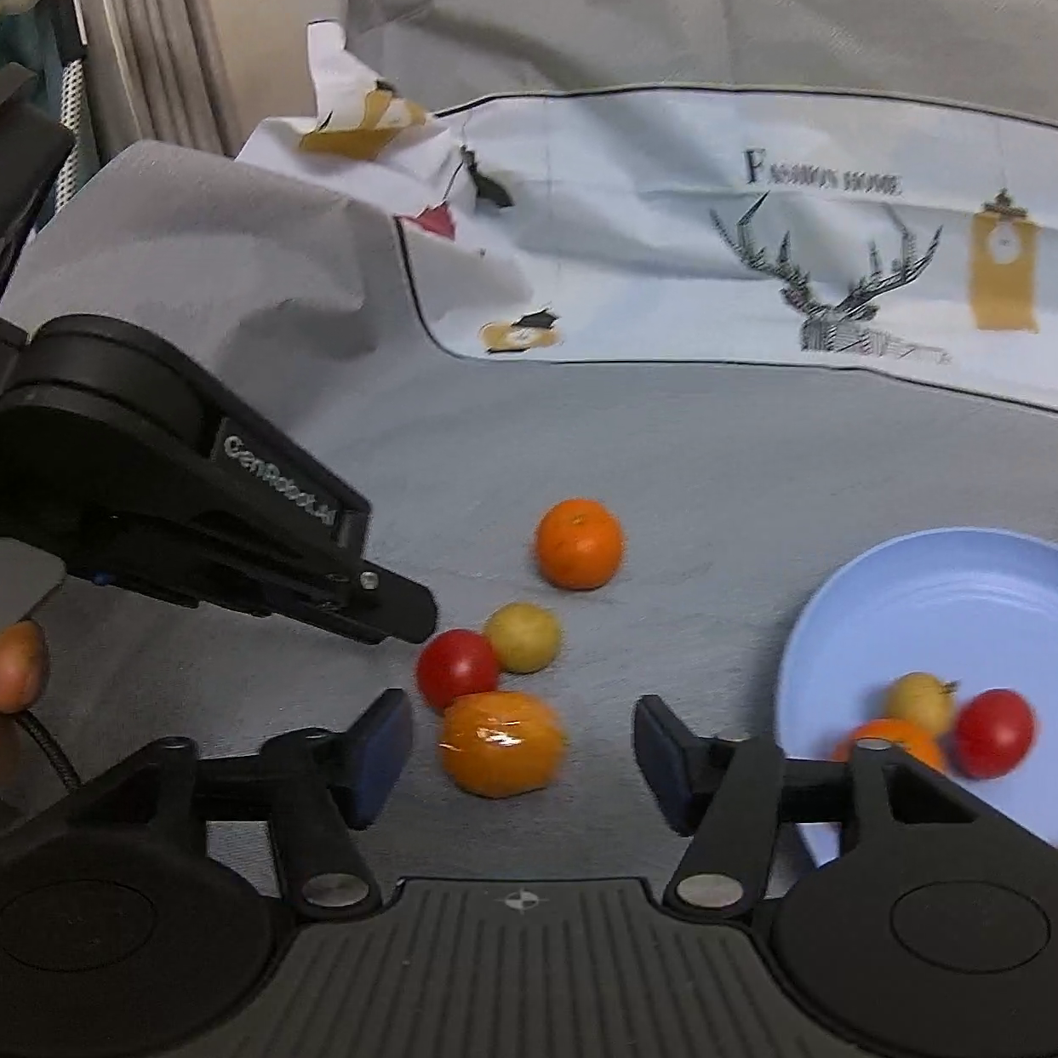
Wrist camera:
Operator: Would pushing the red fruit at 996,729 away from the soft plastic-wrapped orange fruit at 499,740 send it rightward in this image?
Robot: yes
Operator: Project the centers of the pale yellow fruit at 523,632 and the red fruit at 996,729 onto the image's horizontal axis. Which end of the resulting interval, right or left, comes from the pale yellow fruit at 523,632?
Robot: left
